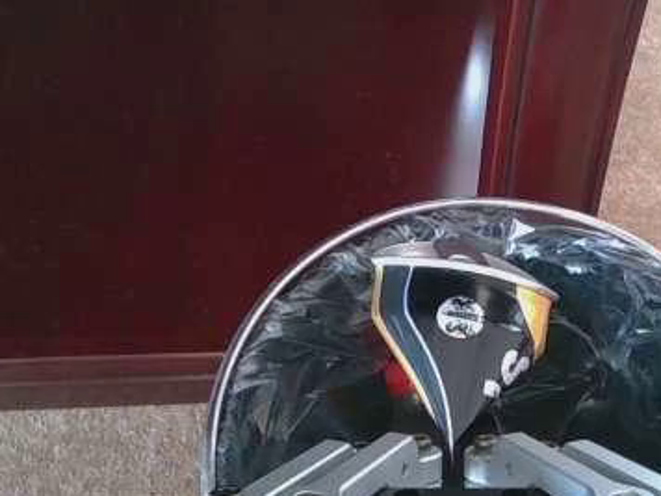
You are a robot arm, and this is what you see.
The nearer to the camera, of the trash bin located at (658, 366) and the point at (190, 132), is the trash bin located at (658, 366).
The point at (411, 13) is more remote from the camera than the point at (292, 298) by 406mm.
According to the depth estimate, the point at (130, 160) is 615mm from the camera.
